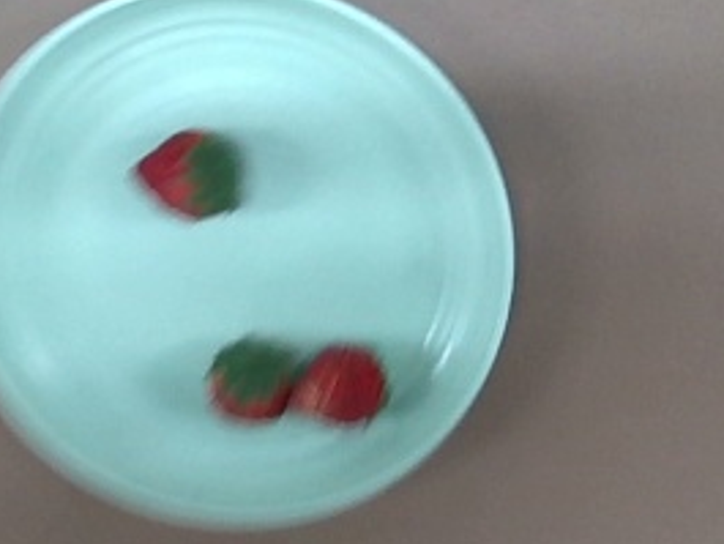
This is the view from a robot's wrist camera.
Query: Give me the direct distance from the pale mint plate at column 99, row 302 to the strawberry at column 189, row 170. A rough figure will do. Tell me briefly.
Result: About 7 cm apart.
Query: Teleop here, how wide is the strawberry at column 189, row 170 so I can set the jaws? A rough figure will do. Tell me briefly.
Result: Close to 3 cm.
